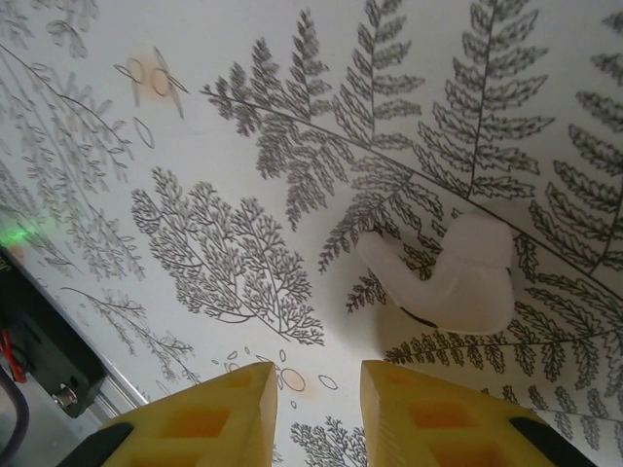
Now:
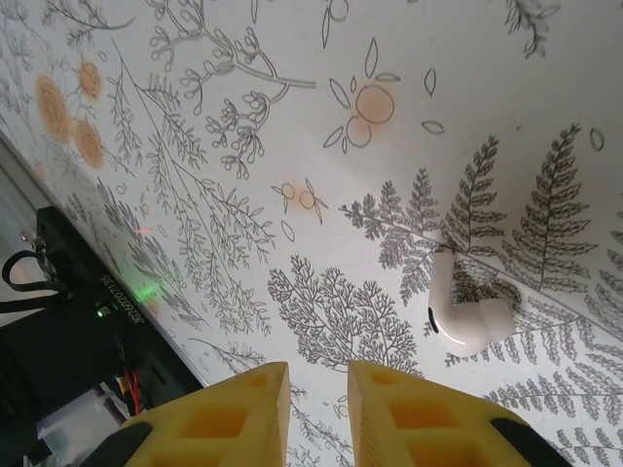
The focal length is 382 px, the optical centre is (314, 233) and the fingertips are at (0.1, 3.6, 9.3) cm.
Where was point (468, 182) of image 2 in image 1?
[370, 27]
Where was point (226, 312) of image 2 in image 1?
[93, 252]
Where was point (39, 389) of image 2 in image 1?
out of view
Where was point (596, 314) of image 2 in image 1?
[543, 230]
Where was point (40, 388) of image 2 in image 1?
out of view
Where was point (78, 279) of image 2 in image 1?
out of view
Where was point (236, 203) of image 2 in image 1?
[77, 97]
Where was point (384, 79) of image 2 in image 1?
out of view
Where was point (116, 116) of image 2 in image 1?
out of view
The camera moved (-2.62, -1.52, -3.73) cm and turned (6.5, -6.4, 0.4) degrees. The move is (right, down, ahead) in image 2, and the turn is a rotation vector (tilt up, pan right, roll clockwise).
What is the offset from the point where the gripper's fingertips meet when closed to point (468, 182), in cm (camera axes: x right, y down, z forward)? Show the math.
Same point in image 1: (370, 27)
Lens distortion: small
Without the rotation = (370, 27) rotated by (-6.5, 6.4, -0.4) degrees = (409, 76)
Parallax in y = 76 - 182 = -106 px
Pixels from centre = 76 - 233 = -157 px
Depth = (focal length · move down - pixels from centre · move ahead) / parallax = (382 · (-1.52) - (-157) · (-3.73)) / (-106) = (-580.64 - 585.61) / (-106) = -1166.25 / (-106) = 11.0 cm
Right of the camera = (x - centre x) · depth / focal length = (468 - 314) · 11.0 / 382 = 4.4 cm
Down from the camera = (y - centre y) · depth / focal length = (182 - 233) · 11.0 / 382 = -1.5 cm
From the fingertips = (right, down, depth) - fingertips = (4.4, -1.5, 11.0) - (0.1, 3.6, 9.3) = (4.3, -5.1, 1.7) cm
Between the fingers? no
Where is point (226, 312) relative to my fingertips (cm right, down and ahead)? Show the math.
Same point in image 1: (93, 252)
Lens distortion: small
Without the rotation = (93, 252) rotated by (-6.5, 6.4, -0.4) degrees = (145, 295)
Parallax in x = 145 - 226 = -81 px
Pixels from centre = 145 - 314 = -169 px
Depth = (focal length · move right - pixels from centre · move ahead) / parallax = (382 · (-2.62) - (-169) · (-3.73)) / (-81) = (-1000.84 - 630.37) / (-81) = -1631.21 / (-81) = 20.1 cm
Right of the camera = (x - centre x) · depth / focal length = (226 - 314) · 20.1 / 382 = -4.6 cm
Down from the camera = (y - centre y) · depth / focal length = (312 - 233) · 20.1 / 382 = 4.2 cm
From the fingertips = (right, down, depth) - fingertips = (-4.6, 4.2, 20.1) - (0.1, 3.6, 9.3) = (-4.7, 0.6, 10.8) cm
Between the fingers? no
